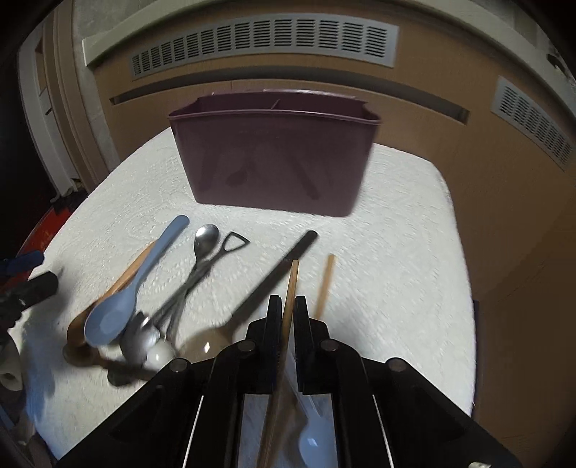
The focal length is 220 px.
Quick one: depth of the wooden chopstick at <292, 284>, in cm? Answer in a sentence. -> Measured from the camera, the wooden chopstick at <292, 284> is 16.2 cm away.
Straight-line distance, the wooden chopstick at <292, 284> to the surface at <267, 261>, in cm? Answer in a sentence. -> The segment joining the wooden chopstick at <292, 284> and the surface at <267, 261> has a length of 3.6 cm.
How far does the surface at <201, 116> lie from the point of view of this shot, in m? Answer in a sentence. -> The surface at <201, 116> is at a depth of 0.151 m.
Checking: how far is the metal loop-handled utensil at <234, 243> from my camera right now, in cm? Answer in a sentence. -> Along the camera's viewing axis, the metal loop-handled utensil at <234, 243> is 20.0 cm out.
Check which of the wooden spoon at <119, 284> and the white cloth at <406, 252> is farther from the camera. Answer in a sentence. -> Of the wooden spoon at <119, 284> and the white cloth at <406, 252>, the one farther from the camera is the white cloth.
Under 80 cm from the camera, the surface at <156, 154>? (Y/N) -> Y
